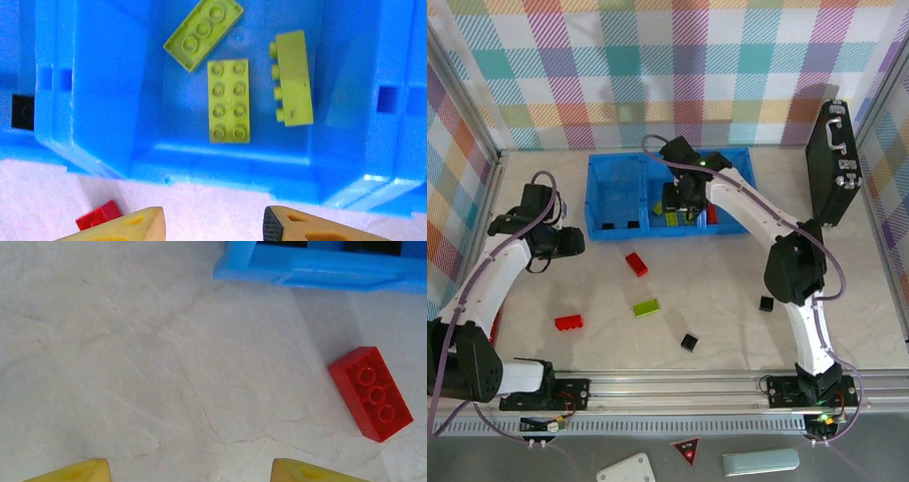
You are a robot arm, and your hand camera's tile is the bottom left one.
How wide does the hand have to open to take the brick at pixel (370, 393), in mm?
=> 37 mm
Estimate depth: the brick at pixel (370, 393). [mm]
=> 224 mm
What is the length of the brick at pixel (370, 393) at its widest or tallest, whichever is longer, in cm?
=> 6.7 cm
